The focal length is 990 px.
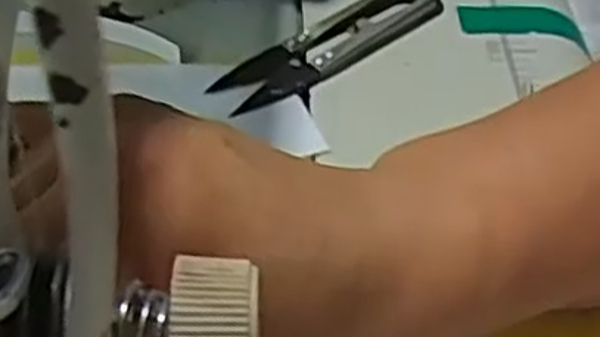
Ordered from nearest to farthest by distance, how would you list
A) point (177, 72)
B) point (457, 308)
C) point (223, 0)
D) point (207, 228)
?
point (207, 228), point (457, 308), point (177, 72), point (223, 0)

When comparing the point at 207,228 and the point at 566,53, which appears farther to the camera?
the point at 566,53

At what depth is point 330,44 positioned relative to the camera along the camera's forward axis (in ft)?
1.19

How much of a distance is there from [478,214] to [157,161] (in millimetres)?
76

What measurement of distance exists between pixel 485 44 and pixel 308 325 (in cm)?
22.0

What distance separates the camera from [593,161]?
0.23 metres

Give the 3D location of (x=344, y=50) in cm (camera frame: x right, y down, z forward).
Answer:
(1.6, -4.3, 35.8)

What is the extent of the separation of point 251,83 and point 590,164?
153mm

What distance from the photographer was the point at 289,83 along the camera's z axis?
1.151 feet

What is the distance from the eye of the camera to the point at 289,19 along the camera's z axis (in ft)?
1.24

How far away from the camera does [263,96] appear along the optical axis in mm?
347

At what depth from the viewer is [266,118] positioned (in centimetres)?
34.0

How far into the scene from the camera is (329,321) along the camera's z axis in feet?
0.59

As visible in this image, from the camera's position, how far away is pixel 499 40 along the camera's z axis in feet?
1.22

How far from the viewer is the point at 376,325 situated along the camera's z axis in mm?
190

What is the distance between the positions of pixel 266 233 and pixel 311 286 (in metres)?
0.01

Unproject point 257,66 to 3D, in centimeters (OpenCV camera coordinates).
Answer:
(-1.5, -3.7, 35.7)

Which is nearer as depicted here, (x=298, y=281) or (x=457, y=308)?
(x=298, y=281)

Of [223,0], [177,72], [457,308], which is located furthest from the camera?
[223,0]

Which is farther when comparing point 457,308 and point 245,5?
point 245,5

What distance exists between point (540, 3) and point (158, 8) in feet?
0.51

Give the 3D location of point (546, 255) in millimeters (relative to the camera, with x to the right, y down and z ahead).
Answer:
(54, 19, 215)
